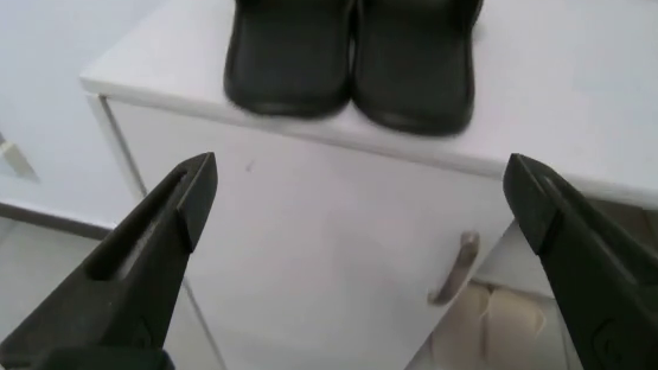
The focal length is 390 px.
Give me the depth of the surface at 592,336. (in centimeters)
8.3 centimeters
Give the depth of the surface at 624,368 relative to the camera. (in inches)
2.9 inches
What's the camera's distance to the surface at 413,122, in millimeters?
219 millimeters
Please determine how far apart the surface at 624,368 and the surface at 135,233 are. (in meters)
0.104 meters
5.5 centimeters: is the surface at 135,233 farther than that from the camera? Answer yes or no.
yes
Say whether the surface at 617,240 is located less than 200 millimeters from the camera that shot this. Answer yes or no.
yes
